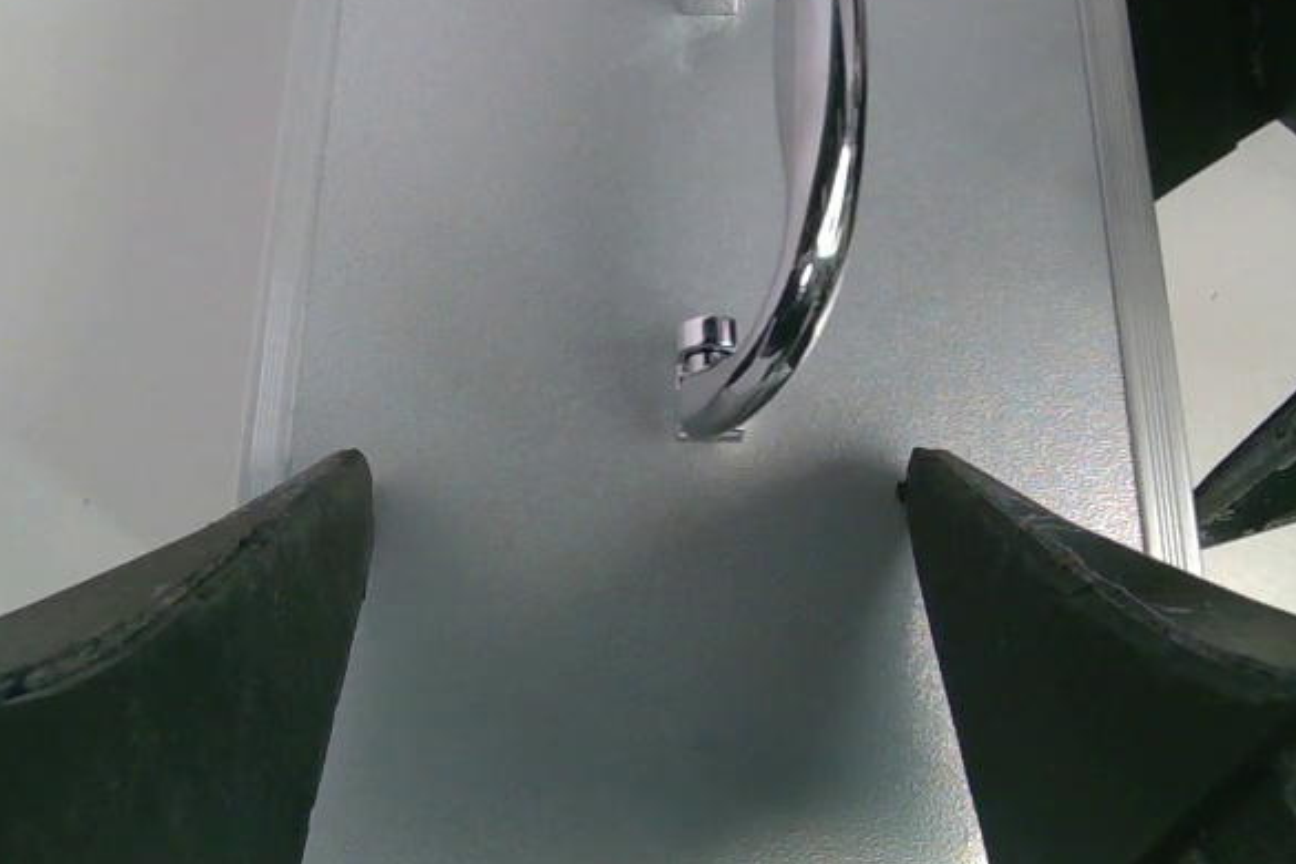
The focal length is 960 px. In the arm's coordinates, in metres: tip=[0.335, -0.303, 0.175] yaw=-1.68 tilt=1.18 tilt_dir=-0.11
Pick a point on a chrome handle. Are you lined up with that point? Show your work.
Chrome handle: pixel (734, 377)
Where the gripper would land if lowered straight down: (641, 478)
Offset right in the image ≈ 0.012 m
Offset up in the image ≈ 0.007 m
Image right, in the arm's axes = (cos(yaw), sin(yaw)) = (cos(-1.68), sin(-1.68)) = (-0.109, -0.994)
Image up, in the arm's axes = (-sin(yaw), cos(yaw)) = (0.994, -0.109)
Move = offset right · image right + offset up · image up = 0.012 · (-0.109, -0.994) + 0.007 · (0.994, -0.109) = (0.006, -0.013) m
Target = tip + move = (0.335, -0.303) + (0.006, -0.013) = (0.341, -0.316) m
Distance to move = √(0.006² + (-0.013)²) = 0.014 m
Lined up (within 0.02 m)? 0.014 < 0.02, so yes
